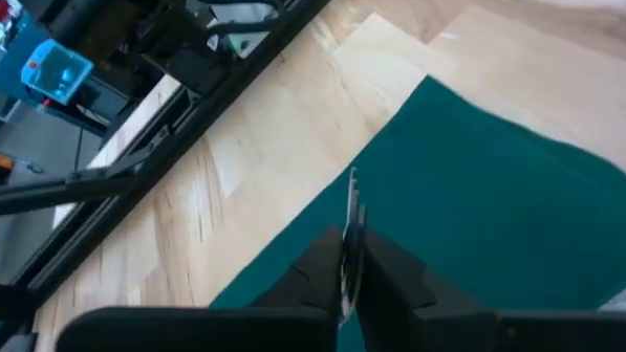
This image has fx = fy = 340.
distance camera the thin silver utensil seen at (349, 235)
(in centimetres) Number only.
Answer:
9.2
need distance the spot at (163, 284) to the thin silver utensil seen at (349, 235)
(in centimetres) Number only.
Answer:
23.7
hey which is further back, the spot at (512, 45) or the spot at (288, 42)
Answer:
spot at (288, 42)
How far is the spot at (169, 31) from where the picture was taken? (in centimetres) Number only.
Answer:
27.0
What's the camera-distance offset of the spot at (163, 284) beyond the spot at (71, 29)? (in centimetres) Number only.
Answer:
4.3
